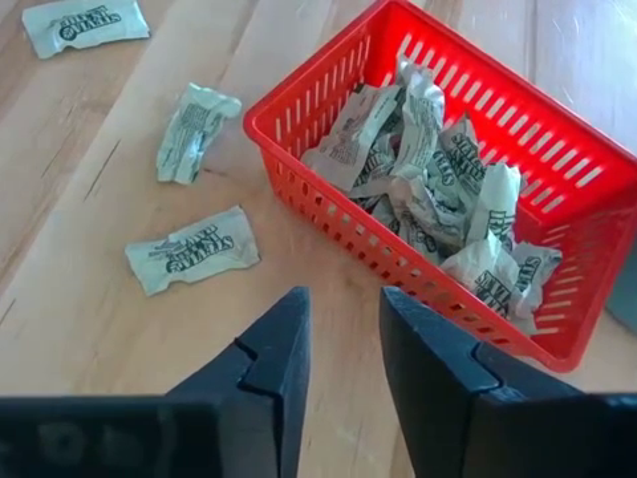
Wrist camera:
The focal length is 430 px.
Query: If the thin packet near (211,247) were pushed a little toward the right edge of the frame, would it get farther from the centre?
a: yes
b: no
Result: b
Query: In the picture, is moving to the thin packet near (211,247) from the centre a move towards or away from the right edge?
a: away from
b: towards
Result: a
